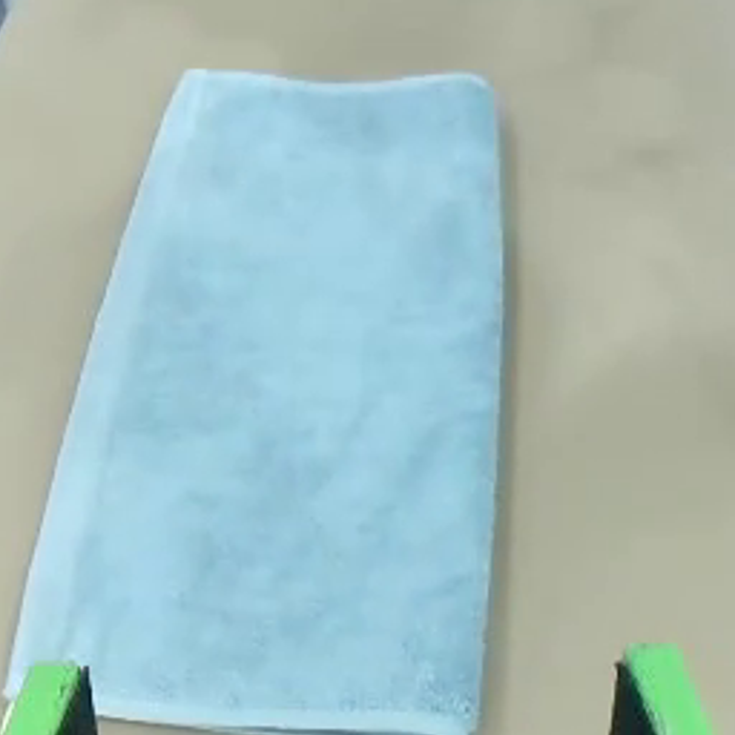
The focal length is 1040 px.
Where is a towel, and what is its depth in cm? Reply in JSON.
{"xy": [262, 555], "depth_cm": 39.0}
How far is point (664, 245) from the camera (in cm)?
49.2
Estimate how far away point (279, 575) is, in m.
0.386
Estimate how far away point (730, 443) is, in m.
0.429
